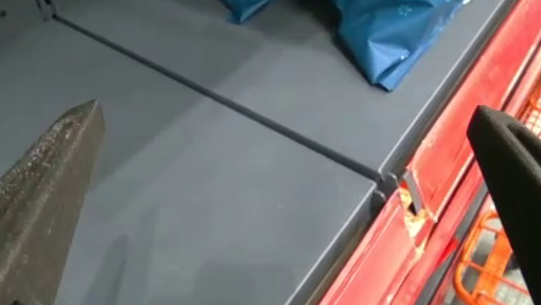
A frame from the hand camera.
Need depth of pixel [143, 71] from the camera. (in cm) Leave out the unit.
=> 33.8
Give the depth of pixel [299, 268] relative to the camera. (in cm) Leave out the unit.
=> 24.5
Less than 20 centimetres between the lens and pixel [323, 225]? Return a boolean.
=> False
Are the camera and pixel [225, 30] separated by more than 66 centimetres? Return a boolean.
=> False
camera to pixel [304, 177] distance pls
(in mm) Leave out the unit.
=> 279
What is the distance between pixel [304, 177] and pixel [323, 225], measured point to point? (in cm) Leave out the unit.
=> 3.2
